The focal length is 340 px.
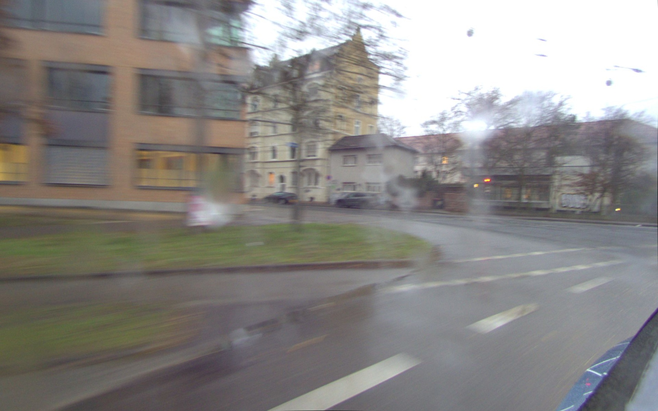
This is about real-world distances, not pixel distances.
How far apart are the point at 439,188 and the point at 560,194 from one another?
1298cm

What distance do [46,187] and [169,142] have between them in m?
6.01

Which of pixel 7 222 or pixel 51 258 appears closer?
pixel 51 258

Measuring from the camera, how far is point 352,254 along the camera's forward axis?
768 cm

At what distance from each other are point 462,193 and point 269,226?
81.7 ft

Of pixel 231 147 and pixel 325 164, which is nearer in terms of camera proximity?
pixel 231 147

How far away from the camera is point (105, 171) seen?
16485mm

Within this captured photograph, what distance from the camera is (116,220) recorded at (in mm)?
12774

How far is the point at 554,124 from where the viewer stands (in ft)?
92.7

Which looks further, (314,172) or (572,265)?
(314,172)

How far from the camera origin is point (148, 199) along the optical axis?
54.8 ft

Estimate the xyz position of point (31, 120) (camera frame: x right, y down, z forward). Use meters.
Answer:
(-9.63, -2.55, 11.16)

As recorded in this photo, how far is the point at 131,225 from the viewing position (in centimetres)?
1175

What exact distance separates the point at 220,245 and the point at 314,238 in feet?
8.07

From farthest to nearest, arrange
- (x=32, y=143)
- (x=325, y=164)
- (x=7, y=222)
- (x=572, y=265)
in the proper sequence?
(x=325, y=164) > (x=32, y=143) > (x=7, y=222) > (x=572, y=265)

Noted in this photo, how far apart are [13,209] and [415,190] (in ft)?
98.5

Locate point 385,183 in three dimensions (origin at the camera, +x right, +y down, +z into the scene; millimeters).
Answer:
(6638, -1917, 36903)

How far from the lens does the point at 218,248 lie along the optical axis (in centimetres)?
769

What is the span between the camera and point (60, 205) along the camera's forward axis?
1627cm

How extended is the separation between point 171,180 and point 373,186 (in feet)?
81.2

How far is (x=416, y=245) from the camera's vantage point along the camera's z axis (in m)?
9.26

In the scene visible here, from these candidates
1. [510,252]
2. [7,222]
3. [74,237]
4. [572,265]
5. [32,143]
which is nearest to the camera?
[572,265]

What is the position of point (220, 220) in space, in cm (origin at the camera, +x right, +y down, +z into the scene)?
(-451, 77, 1474)
